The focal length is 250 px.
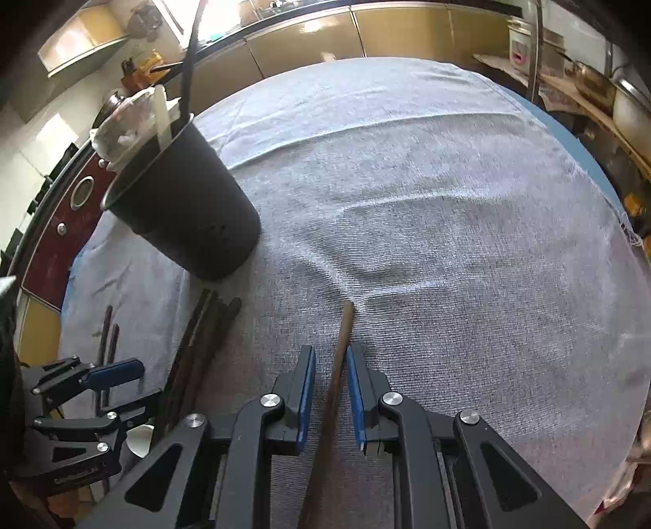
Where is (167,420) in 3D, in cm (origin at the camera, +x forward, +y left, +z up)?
(13.2, 11.7, -9.5)

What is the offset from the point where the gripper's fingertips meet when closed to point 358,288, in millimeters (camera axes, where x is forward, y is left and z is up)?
(14, -15, 36)

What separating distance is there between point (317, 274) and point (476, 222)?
0.109 meters

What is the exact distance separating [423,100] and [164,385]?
37.9 cm

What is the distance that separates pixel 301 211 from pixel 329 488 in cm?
18.3

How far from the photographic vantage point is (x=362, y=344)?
0.128 m

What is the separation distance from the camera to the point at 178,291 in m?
0.186

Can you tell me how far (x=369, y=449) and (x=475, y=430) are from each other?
3.4 cm

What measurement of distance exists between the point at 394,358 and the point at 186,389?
0.139 m

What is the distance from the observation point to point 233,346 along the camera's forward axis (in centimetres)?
14.9

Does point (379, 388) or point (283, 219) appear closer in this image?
point (379, 388)

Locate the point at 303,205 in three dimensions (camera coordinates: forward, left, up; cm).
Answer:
(18.4, 2.0, 6.2)

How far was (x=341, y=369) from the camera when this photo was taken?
12.5 centimetres

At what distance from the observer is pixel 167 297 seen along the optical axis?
0.187 m

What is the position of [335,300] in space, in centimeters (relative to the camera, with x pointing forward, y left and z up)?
(14.3, -0.3, -0.8)

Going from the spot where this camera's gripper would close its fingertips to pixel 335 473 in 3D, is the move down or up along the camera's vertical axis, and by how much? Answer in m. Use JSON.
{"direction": "down", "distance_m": 0.060}

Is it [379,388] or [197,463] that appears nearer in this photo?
[197,463]

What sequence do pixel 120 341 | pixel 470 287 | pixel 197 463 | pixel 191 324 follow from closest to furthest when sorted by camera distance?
pixel 197 463
pixel 470 287
pixel 191 324
pixel 120 341

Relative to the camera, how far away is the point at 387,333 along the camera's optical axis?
0.128 meters

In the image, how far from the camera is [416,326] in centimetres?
12.5

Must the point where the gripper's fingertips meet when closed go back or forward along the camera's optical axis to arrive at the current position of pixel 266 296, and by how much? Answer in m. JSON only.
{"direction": "forward", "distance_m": 0.028}

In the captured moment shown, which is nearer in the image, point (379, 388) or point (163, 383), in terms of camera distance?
point (379, 388)

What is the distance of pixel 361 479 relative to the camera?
0.098 meters

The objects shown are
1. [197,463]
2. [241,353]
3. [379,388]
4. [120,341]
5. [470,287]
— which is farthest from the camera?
[120,341]

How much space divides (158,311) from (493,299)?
254mm

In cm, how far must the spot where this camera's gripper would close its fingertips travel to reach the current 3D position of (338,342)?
0.8

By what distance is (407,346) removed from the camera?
12.2cm
